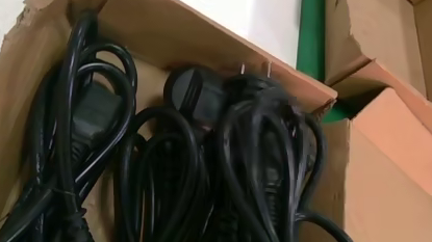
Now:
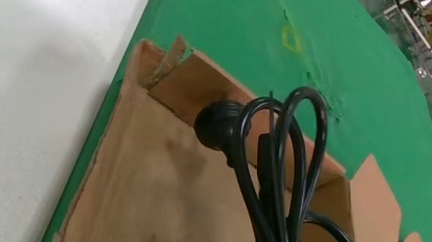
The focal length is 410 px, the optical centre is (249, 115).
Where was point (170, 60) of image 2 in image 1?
out of view
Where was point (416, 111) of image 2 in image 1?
out of view
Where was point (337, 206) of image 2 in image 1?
out of view
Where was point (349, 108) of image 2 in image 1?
out of view
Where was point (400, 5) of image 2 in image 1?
out of view
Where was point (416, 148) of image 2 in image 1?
out of view
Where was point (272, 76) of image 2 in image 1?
out of view
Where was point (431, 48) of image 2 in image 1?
out of view
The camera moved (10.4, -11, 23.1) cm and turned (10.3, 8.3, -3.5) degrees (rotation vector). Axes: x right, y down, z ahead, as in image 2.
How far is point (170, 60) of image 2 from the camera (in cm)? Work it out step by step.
Match in image 1: out of view, so can't triangulate
Estimated depth ≈ 27.0 cm
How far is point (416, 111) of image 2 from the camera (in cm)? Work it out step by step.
Match in image 1: out of view, so can't triangulate
Estimated depth ≈ 74.3 cm
